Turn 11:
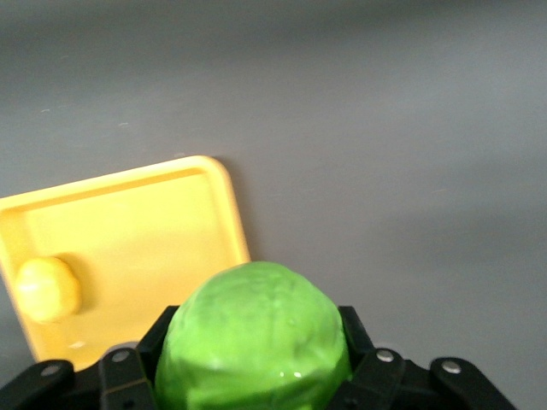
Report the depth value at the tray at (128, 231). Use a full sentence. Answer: The camera's distance to the tray at (128, 231) comes out to 44.8 cm.
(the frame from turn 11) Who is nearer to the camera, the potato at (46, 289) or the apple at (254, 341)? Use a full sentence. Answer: Weighing the potato at (46, 289) against the apple at (254, 341) for camera distance, the nearer is the apple.
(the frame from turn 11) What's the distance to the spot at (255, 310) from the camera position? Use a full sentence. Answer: The camera depth at the spot at (255, 310) is 12.2 cm.
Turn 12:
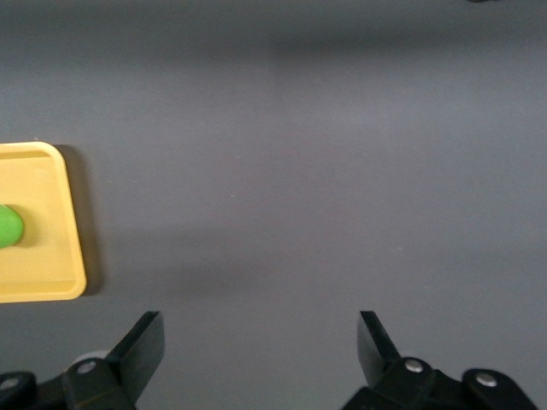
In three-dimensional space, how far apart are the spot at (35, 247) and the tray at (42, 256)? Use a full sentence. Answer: A string stretched from the spot at (35, 247) to the tray at (42, 256) would measure 2.0 cm.
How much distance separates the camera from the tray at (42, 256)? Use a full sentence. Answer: The camera is separated from the tray at (42, 256) by 57.2 cm.
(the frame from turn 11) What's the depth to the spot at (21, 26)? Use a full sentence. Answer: The range from the camera to the spot at (21, 26) is 40.7 cm.
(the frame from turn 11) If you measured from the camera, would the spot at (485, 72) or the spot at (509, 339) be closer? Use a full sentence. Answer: Of the spot at (485, 72) and the spot at (509, 339), the shallower in depth is the spot at (485, 72).
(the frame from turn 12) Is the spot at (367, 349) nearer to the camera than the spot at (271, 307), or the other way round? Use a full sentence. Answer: From the camera's viewpoint, the closer of the spot at (271, 307) and the spot at (367, 349) is the spot at (367, 349).
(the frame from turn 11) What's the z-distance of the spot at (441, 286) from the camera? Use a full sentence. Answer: The range from the camera to the spot at (441, 286) is 43.9 cm.
